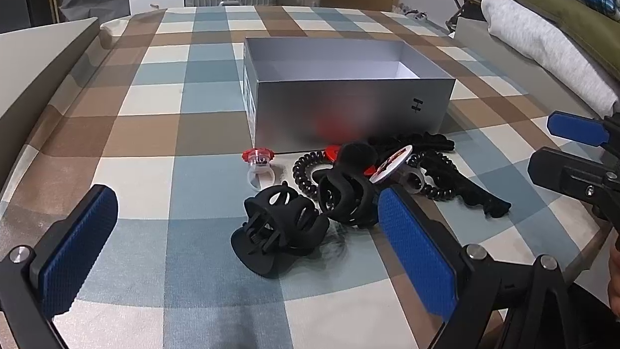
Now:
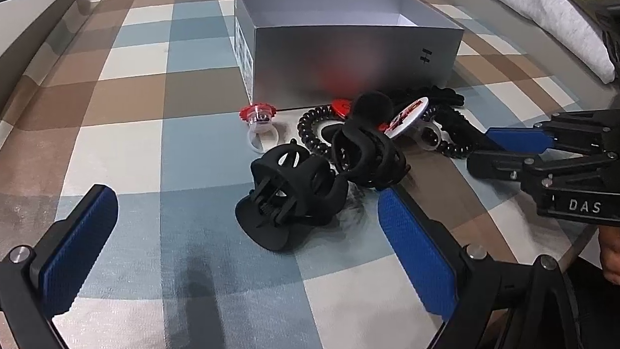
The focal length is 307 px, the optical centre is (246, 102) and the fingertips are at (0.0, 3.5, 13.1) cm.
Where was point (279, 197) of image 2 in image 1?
[267, 230]
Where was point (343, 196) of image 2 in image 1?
[323, 232]
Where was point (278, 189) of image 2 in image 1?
[266, 223]
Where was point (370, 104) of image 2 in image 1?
[354, 153]
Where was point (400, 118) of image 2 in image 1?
[386, 164]
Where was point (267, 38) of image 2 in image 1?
[268, 91]
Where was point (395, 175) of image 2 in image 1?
[375, 216]
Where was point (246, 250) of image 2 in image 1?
[238, 273]
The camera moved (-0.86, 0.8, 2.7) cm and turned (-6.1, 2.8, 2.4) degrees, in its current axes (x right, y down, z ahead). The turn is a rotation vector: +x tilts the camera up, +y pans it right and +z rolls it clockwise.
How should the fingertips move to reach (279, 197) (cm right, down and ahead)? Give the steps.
In image 1: (267, 230)
Lens distortion: small
With the camera's turn undone = (267, 230) rotated by (6.1, -2.8, -2.4) degrees = (256, 192)
Disparity in x = 256 − 279 = -23 px
Pixels from centre = 256 − 246 = 10 px
Depth = (focal length × move right − pixels from centre × move ahead) / disparity = (307 × (-0.86) − 10 × 2.7) / (-23) = (-264.02 − 27) / (-23) = -291.02 / (-23) = 12.7 cm
Right of the camera ≈ 1.4 cm
Down from the camera ≈ 4.1 cm
Offset = (right, down, depth) − fingertips = (1.4, 4.1, 12.7) − (0.0, 3.5, 13.1) = (1.4, 0.6, -0.4) cm
Between the fingers? yes
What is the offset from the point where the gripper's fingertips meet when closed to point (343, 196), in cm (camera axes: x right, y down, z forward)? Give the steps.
In image 1: (323, 232)
Lens distortion: noticeable, but triangulation still works here
With the camera's turn undone = (323, 232) rotated by (6.1, -2.8, -2.4) degrees = (309, 191)
Disparity in x = 309 − 343 = -34 px
Pixels from centre = 309 − 246 = 63 px
Depth = (focal length × move right − pixels from centre × move ahead) / disparity = (307 × (-0.86) − 63 × 2.7) / (-34) = (-264.02 − 170.1) / (-34) = -434.12 / (-34) = 12.8 cm
Right of the camera ≈ 4.3 cm
Down from the camera ≈ 4.2 cm
Offset = (right, down, depth) − fingertips = (4.3, 4.2, 12.8) − (0.0, 3.5, 13.1) = (4.3, 0.7, -0.3) cm
Between the fingers? maybe
